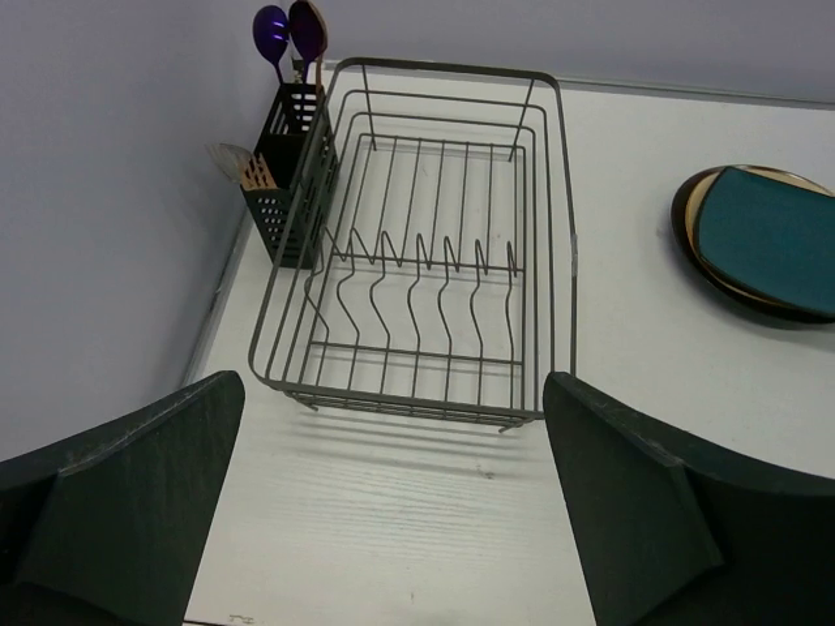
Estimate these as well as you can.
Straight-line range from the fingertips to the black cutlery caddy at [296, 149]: 41 cm.
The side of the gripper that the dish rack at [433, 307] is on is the right.
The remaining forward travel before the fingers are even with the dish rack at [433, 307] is 27 cm.
